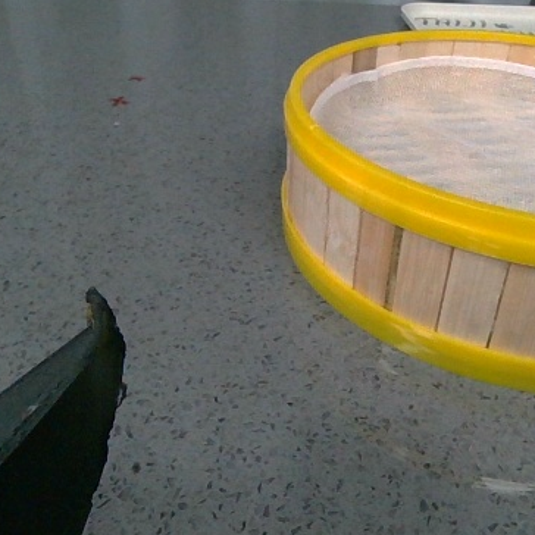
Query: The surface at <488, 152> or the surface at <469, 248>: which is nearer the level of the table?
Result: the surface at <488, 152>
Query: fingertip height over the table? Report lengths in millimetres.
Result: 84 millimetres
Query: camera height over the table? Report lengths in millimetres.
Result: 155 millimetres
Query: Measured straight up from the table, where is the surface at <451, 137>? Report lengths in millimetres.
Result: 29 millimetres
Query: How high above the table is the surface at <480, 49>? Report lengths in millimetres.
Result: 59 millimetres
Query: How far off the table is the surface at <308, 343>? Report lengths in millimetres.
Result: 0 millimetres
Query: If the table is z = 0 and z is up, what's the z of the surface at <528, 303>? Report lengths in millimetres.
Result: 37 millimetres
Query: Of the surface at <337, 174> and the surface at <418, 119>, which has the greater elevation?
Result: the surface at <337, 174>
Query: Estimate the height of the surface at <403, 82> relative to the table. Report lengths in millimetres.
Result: 41 millimetres
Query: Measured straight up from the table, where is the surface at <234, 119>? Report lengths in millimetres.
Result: 0 millimetres
